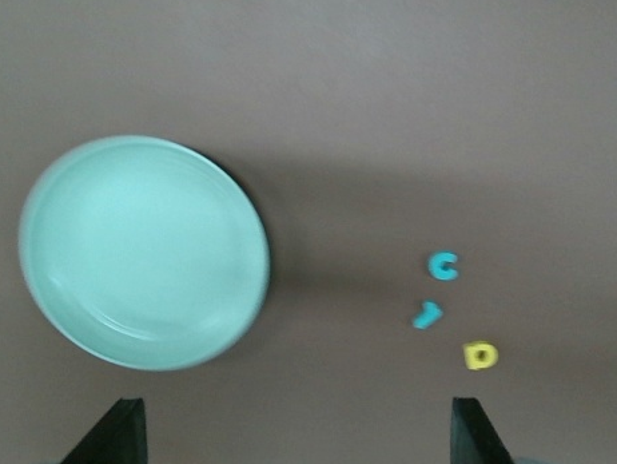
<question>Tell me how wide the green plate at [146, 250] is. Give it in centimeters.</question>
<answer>20.2 cm</answer>
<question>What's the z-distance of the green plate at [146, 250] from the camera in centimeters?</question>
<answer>44.0 cm</answer>
